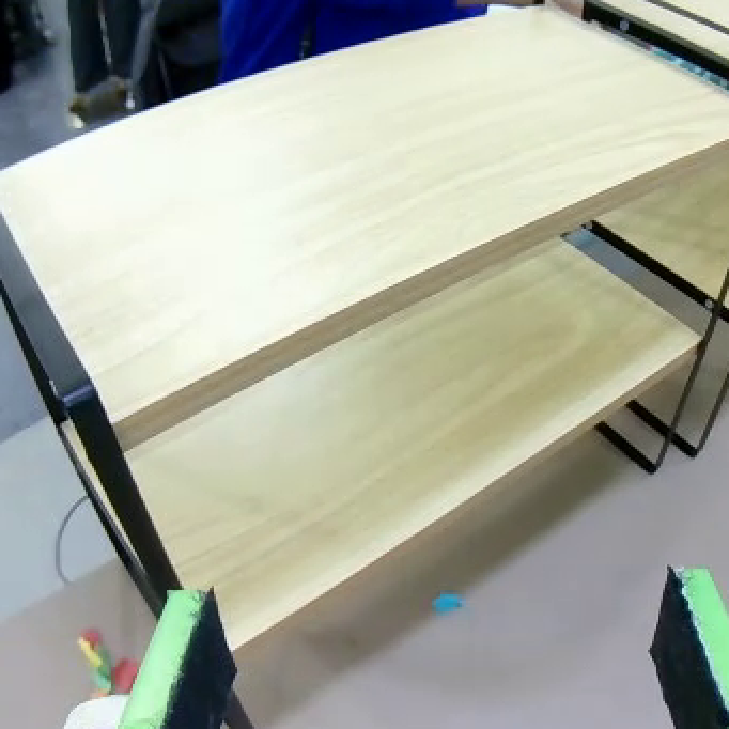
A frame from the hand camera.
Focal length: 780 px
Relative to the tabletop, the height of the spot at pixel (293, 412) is 15.6 cm.
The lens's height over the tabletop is 52.2 cm.
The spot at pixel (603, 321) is 15.6 cm above the tabletop.
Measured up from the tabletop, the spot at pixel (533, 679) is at 0.0 cm.
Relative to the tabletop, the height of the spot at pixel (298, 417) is 15.5 cm.
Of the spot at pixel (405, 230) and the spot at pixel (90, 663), the spot at pixel (90, 663) is lower.
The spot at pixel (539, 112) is 33.8 cm above the tabletop.
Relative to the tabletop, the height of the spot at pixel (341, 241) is 34.0 cm.
